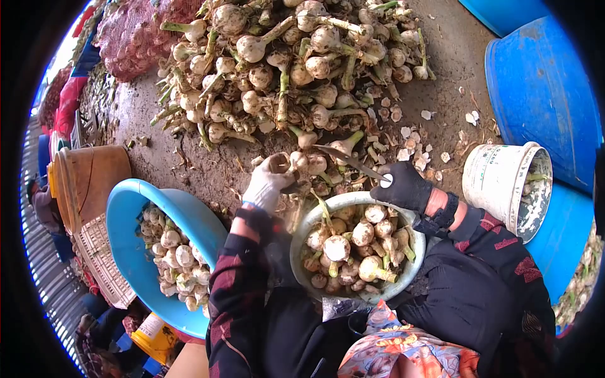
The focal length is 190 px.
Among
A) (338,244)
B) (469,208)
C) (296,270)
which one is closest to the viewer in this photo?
(469,208)

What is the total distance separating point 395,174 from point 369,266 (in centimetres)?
21.6

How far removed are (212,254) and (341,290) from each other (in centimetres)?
33.4

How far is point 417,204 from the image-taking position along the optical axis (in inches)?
10.63

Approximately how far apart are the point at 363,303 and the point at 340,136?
1.413 ft

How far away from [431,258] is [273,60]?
0.50m

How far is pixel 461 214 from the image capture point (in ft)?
0.79

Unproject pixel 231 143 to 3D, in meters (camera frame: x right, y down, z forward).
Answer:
(-0.223, -0.130, 0.470)

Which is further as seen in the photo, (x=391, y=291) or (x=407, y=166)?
(x=391, y=291)

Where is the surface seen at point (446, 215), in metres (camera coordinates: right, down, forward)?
(0.207, 0.038, 0.253)

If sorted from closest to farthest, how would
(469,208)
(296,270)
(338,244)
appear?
(469,208) < (338,244) < (296,270)

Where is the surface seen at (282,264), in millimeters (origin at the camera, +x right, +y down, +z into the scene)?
(-90, 194, 488)

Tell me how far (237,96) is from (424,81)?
0.49 meters

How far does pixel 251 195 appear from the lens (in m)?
0.34

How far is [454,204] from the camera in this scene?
248 millimetres

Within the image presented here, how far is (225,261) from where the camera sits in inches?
11.19

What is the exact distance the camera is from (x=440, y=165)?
46.4 cm

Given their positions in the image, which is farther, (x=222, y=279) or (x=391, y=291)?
(x=391, y=291)

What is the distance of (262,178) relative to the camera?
35.6 cm

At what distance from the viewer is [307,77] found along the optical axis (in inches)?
12.17

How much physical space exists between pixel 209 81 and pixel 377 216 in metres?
0.46

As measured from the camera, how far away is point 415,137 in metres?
0.45
